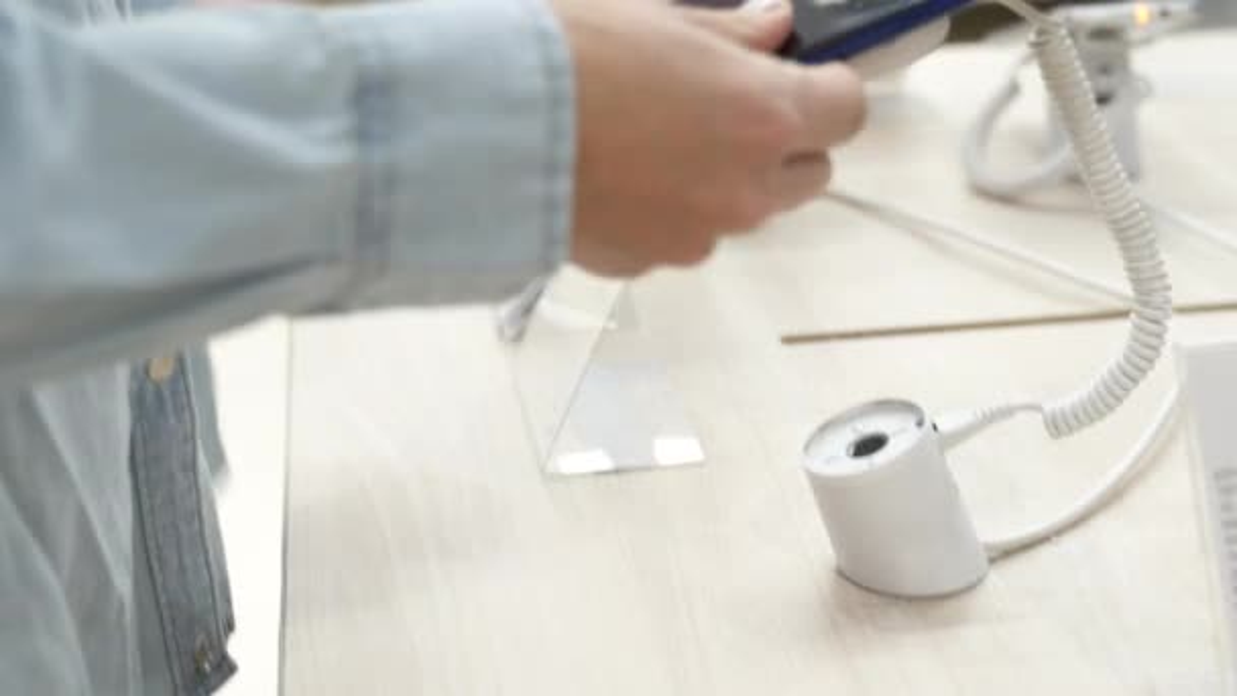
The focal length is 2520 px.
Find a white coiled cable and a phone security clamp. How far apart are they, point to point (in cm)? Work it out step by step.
White coiled cable: pixel (1122, 226), depth ≈ 94.3 cm
Phone security clamp: pixel (892, 503), depth ≈ 92.8 cm
Difference across the image ≈ 13.5 cm
Depth difference = 94.3 − 92.8 = 1.5 cm
Distance = √(difference across the image² + depth difference²) = √(13.5² + 1.5²) = 13.6 cm
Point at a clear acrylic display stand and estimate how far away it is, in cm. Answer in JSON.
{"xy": [593, 379], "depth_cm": 112.0}
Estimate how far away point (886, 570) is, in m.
0.95
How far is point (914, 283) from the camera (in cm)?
123.1
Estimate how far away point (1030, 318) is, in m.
1.18
